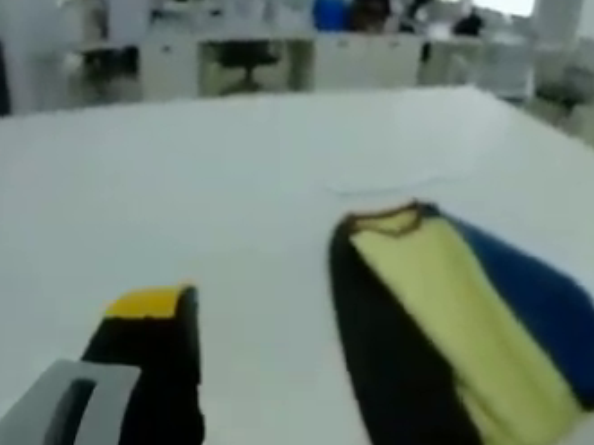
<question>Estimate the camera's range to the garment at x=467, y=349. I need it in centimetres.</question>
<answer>37.5cm</answer>
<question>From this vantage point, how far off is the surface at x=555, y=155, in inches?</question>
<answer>30.8in</answer>
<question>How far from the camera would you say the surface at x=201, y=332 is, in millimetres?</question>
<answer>440mm</answer>
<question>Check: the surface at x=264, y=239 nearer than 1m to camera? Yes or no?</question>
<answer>yes</answer>
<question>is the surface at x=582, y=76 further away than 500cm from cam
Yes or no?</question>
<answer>no</answer>
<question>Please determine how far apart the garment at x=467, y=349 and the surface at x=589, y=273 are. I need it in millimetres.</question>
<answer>264mm</answer>
